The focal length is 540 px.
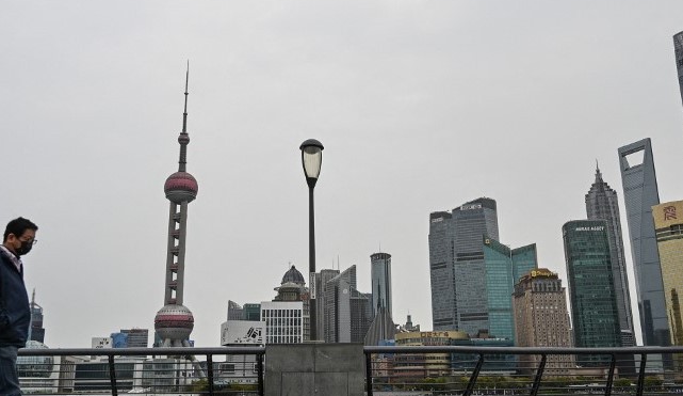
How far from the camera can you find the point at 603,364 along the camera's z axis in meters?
9.61

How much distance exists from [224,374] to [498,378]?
4711 millimetres

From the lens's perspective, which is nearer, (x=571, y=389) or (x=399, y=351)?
(x=399, y=351)

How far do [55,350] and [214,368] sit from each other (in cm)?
239

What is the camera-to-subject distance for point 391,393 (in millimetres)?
8666

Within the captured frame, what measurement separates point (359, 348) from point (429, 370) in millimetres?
1298

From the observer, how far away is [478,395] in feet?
30.1

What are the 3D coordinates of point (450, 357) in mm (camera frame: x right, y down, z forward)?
(1909, 2818, 9338)

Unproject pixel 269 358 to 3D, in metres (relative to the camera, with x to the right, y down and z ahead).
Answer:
(-1.07, 2.37, 7.76)

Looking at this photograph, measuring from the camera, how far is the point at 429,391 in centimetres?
865

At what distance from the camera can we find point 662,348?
8535 millimetres

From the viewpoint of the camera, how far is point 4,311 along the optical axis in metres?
3.99

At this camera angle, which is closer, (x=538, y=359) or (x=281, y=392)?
(x=281, y=392)

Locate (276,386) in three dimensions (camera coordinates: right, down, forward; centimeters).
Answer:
(-95, 276, 764)

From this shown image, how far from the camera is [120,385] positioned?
27.0 ft

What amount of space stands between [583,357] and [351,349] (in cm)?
575

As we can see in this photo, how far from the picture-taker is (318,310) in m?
8.82

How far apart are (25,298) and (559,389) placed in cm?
873

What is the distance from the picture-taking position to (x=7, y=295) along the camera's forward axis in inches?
160

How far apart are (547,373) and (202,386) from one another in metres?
5.91
